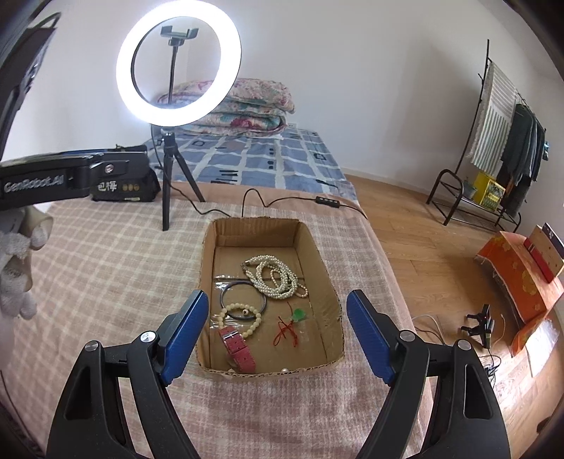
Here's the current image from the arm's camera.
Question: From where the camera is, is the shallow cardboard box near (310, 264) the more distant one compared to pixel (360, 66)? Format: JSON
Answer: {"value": false}

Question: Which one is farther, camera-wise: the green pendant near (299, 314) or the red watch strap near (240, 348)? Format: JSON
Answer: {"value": "green pendant"}

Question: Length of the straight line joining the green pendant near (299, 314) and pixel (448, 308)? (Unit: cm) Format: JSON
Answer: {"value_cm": 91}

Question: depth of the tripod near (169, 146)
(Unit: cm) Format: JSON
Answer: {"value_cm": 38}

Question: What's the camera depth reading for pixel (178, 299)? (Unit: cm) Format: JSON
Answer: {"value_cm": 30}

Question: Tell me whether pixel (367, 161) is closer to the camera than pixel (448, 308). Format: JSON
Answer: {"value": false}

